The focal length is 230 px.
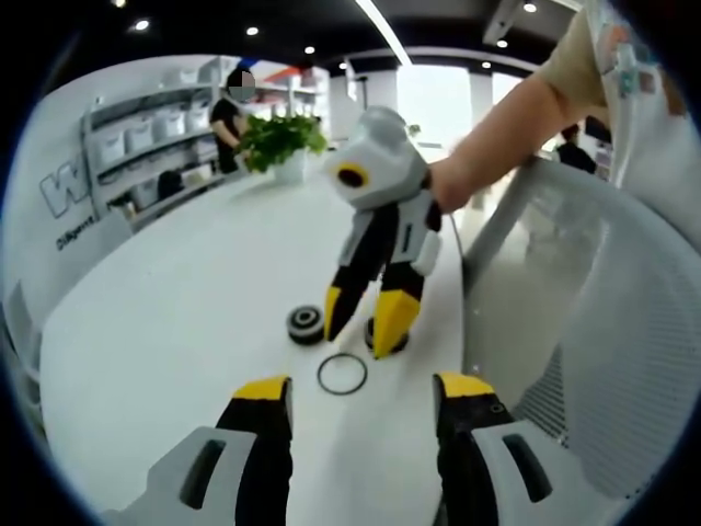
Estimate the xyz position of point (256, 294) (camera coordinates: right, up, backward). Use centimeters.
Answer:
(-13.8, -3.3, -29.6)

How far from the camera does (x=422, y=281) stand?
0.535 feet

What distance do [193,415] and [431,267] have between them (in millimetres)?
253

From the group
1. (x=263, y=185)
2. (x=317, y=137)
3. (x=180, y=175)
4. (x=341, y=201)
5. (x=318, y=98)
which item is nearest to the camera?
(x=341, y=201)

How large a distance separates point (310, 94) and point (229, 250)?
14.472ft

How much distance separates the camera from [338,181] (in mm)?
189

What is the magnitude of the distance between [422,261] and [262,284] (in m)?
0.24

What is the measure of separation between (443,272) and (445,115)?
5254 mm

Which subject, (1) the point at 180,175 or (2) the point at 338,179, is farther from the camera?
(1) the point at 180,175

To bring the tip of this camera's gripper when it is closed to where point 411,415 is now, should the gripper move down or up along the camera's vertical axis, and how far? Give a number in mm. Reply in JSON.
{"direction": "down", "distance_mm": 58}

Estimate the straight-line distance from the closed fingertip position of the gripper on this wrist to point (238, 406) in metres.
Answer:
0.07

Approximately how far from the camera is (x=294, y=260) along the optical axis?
36.0 centimetres

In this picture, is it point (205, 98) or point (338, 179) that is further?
point (205, 98)

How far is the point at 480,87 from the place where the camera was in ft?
10.96

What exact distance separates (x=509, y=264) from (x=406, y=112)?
208.38 inches

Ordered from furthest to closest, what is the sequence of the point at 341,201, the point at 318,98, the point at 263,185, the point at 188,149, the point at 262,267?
the point at 318,98, the point at 188,149, the point at 263,185, the point at 341,201, the point at 262,267

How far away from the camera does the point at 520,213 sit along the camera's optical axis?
240mm

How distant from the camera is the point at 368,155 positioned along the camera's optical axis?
0.528 feet

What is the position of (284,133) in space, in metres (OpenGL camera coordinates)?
(-0.263, 0.487, -0.699)

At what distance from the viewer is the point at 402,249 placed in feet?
0.56

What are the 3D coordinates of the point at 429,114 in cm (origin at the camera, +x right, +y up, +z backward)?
(155.4, 336.1, -406.5)

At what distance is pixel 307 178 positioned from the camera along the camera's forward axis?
0.89 meters

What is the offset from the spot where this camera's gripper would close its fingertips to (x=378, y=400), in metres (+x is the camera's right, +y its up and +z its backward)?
(0.013, -0.050, -0.056)

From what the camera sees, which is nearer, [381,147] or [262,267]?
[381,147]

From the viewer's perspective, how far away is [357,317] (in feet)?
0.83

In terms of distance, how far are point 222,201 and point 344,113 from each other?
4687 millimetres

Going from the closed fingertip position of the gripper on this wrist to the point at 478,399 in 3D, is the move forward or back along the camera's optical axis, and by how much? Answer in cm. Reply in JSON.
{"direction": "back", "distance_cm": 4.2}
